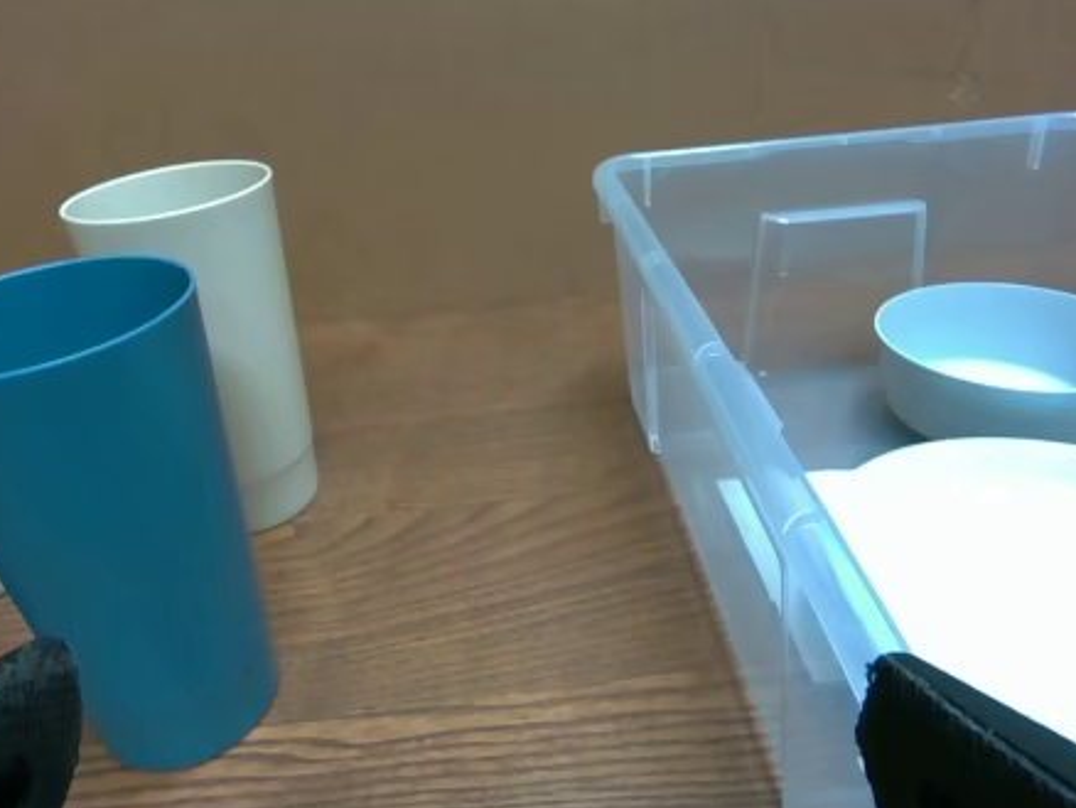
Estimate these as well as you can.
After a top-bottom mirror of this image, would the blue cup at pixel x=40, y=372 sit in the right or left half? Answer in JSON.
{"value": "left"}

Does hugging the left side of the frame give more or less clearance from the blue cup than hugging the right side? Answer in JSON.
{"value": "less"}

